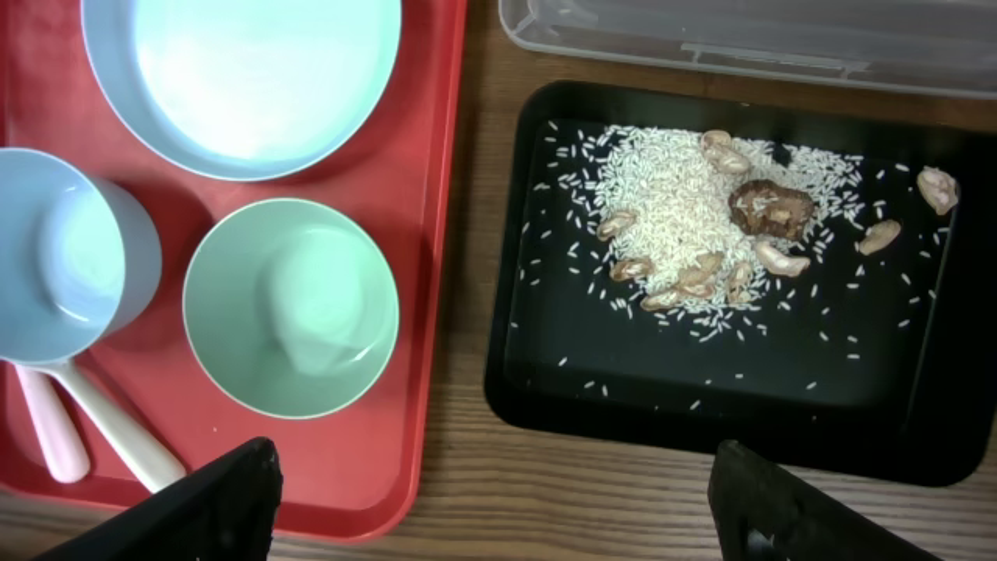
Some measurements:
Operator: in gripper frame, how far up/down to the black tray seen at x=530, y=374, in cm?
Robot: down: 11.1 centimetres
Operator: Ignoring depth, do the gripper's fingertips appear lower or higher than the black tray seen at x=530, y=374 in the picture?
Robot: lower
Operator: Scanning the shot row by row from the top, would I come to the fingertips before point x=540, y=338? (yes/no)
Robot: no
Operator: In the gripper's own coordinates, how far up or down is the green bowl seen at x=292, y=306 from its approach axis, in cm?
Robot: down: 7.5 centimetres
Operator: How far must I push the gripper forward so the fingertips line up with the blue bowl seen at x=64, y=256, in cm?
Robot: 22.3 centimetres
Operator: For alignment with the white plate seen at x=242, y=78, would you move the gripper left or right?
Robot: left
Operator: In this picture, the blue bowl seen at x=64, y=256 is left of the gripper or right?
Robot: left
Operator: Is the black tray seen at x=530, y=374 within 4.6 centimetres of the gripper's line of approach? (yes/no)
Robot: no
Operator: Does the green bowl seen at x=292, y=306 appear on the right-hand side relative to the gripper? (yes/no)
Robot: no
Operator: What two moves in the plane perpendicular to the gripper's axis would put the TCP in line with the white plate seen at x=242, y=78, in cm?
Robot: left: 15.4 centimetres; up: 5.6 centimetres
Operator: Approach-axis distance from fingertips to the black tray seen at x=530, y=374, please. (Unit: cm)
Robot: 18.7 centimetres
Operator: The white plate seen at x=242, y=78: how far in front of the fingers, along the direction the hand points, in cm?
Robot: 25.3 centimetres
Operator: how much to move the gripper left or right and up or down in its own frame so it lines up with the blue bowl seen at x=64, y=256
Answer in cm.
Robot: left: 27.6 centimetres; down: 4.8 centimetres
